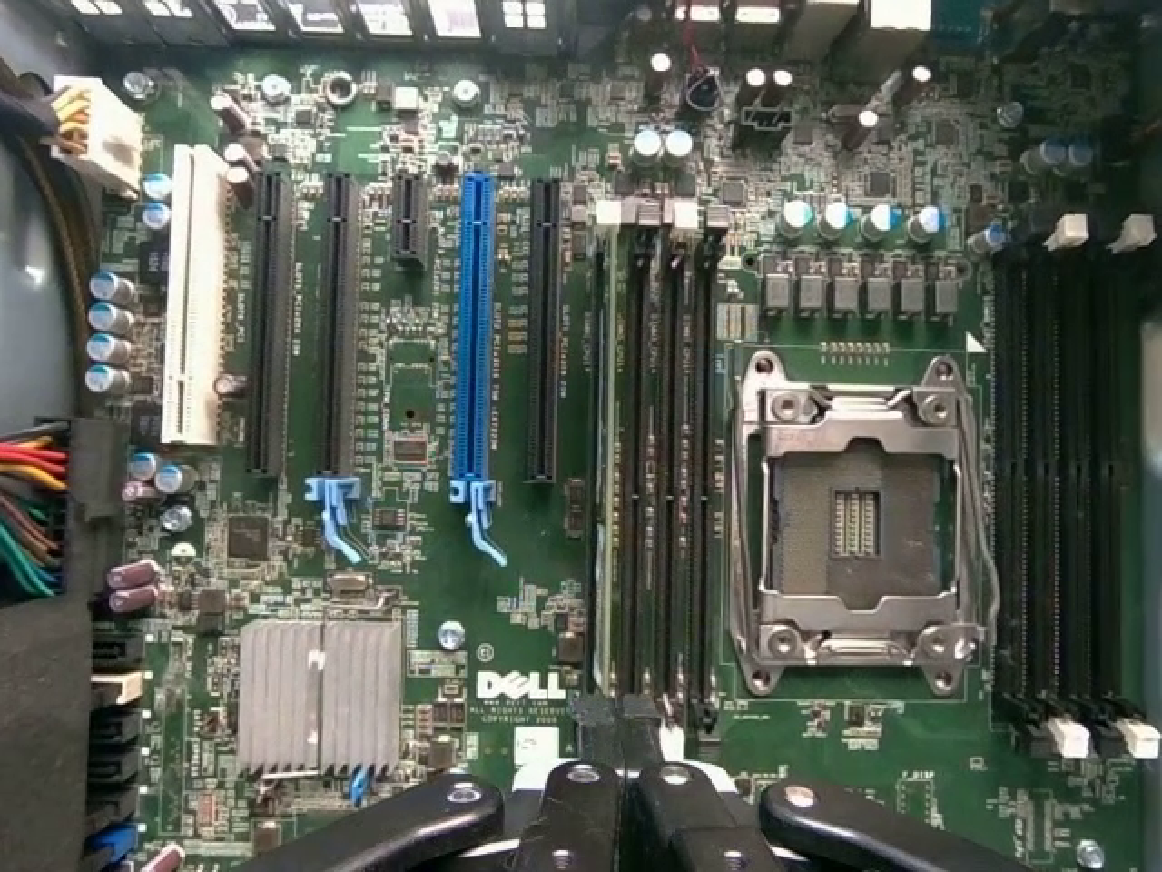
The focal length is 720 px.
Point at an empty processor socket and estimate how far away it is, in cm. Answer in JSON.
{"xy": [856, 516], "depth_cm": 21.9}
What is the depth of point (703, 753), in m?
0.213
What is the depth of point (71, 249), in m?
0.209
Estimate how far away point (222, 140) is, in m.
0.219
